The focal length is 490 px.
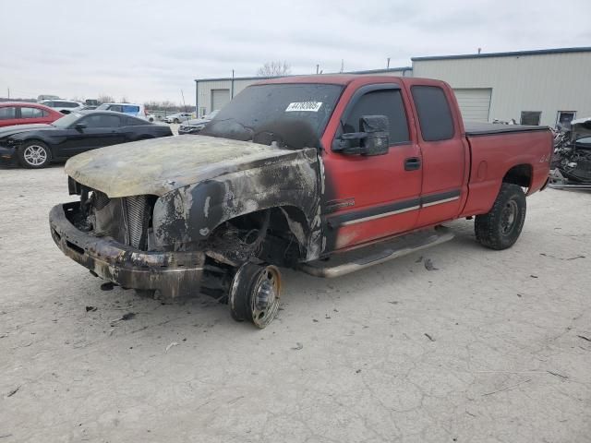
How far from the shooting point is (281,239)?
4133 mm

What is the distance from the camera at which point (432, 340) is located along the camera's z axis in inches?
145

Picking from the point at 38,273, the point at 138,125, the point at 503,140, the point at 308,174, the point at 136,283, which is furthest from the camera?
the point at 138,125

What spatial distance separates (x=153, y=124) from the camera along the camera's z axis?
13039 mm

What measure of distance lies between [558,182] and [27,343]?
12016 mm

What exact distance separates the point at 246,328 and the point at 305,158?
1368 millimetres

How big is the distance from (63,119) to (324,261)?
9.76 metres

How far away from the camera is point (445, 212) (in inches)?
202

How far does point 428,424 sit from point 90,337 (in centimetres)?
236

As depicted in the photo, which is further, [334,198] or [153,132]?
[153,132]

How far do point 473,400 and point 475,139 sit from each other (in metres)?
3.16

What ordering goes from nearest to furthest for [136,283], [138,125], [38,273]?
[136,283] < [38,273] < [138,125]

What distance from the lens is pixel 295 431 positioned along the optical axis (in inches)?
103

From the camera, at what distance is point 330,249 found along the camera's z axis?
13.4 ft

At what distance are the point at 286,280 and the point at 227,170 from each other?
1.90 meters

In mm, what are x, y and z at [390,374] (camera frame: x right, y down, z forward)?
(611, 987, 3188)

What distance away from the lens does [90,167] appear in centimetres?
364

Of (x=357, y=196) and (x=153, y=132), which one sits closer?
(x=357, y=196)

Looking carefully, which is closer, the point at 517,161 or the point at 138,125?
the point at 517,161

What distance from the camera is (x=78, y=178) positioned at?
11.9ft

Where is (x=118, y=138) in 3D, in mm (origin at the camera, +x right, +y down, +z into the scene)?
(-4326, -2022, 12078)

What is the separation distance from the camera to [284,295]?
4449mm

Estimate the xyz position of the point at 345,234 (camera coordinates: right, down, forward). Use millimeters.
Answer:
(421, 112, 4133)
